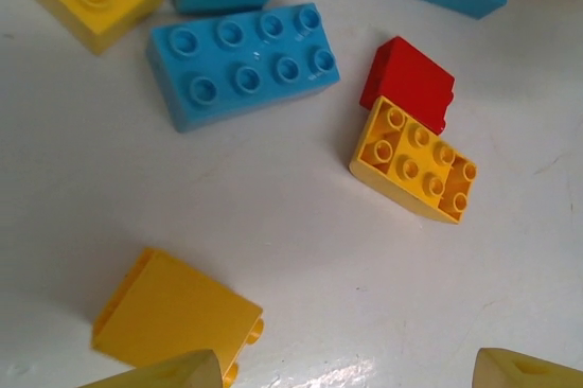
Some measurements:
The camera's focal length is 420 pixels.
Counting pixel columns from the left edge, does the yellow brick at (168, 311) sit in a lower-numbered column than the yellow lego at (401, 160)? yes
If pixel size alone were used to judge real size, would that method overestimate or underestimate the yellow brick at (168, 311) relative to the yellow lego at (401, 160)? overestimate
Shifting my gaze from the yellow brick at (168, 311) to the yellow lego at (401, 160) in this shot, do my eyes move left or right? right
